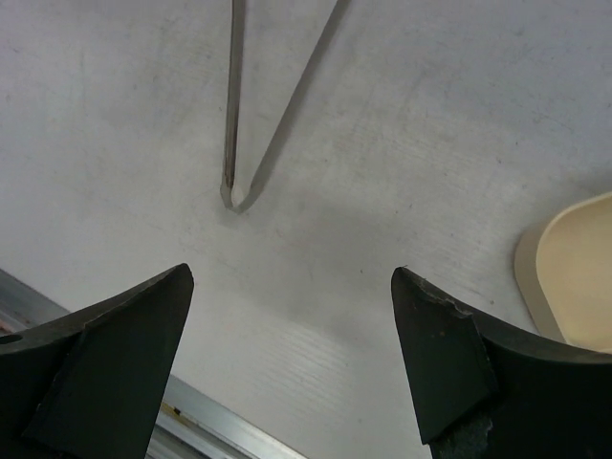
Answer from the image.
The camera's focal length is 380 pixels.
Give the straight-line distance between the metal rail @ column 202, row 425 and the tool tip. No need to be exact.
8 inches
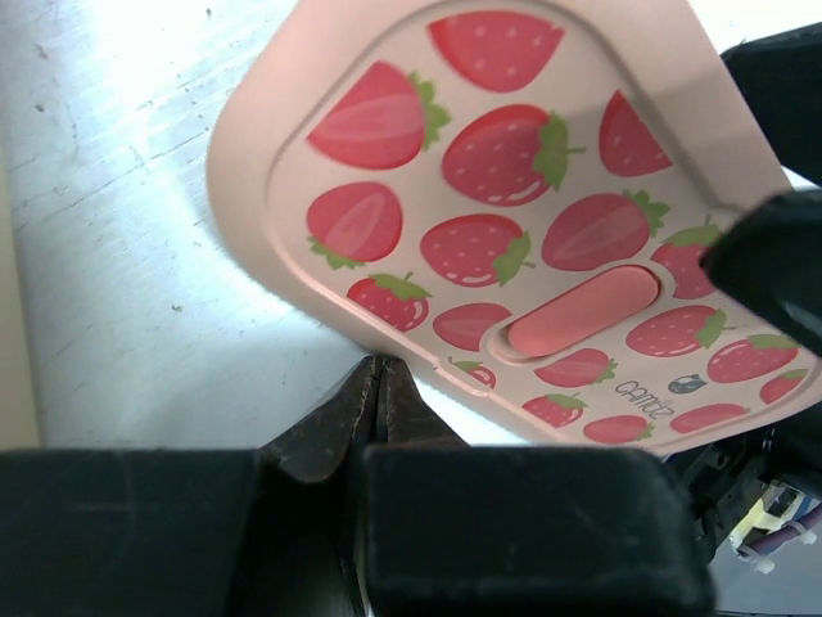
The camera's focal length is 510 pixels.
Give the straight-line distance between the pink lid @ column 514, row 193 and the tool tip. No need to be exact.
3 inches
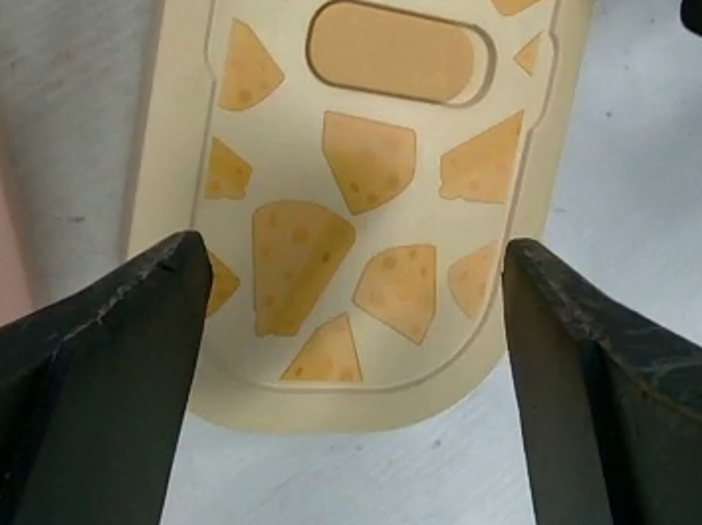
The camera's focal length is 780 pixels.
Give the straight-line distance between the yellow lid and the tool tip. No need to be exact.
2 inches
